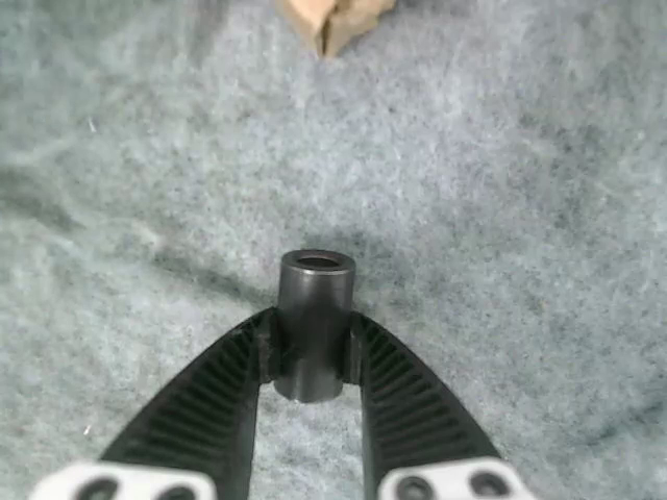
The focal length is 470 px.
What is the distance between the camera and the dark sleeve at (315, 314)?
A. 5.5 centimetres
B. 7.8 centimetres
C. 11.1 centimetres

C. 11.1 centimetres

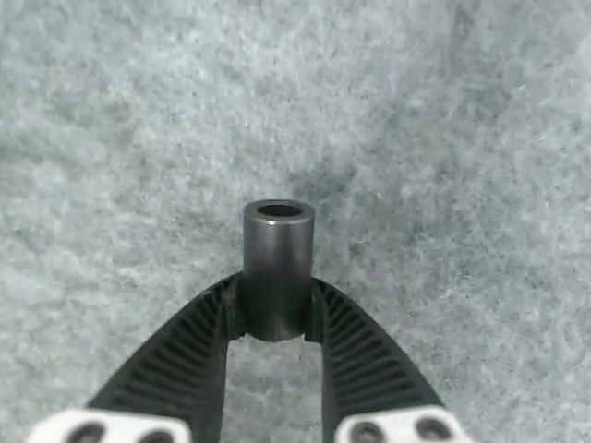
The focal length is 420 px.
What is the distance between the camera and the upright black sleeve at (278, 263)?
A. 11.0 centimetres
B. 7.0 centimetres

A. 11.0 centimetres

